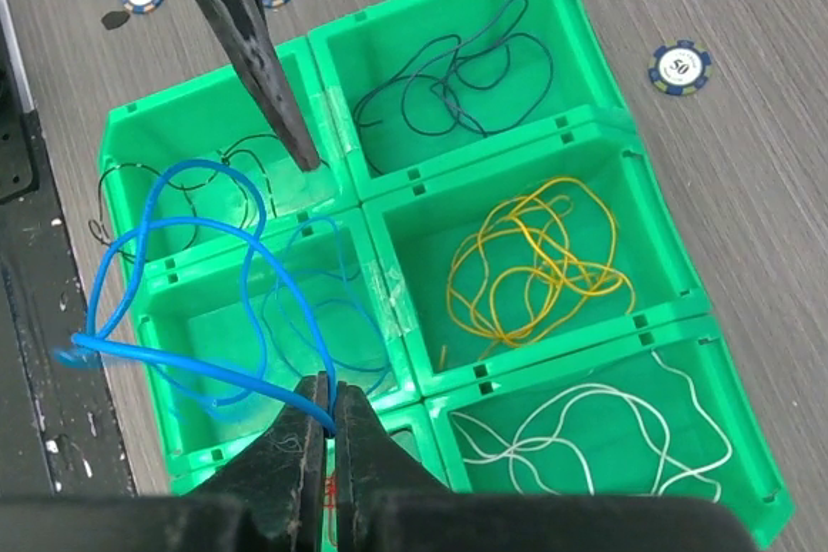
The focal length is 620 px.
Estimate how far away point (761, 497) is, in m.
0.337
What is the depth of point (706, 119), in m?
0.414
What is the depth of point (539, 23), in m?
0.419
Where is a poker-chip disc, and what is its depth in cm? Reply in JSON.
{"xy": [680, 66], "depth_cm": 42.0}
